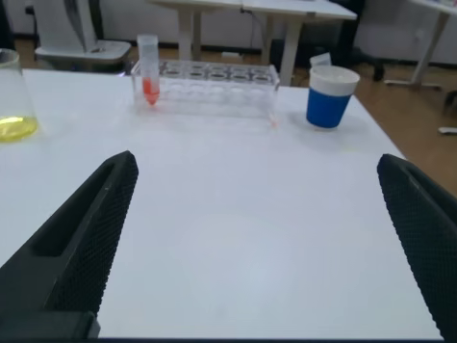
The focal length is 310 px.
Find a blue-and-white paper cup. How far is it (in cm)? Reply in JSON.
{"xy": [334, 86], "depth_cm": 48.0}
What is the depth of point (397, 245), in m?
0.345
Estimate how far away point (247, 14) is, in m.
3.272
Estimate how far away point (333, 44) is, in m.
3.186
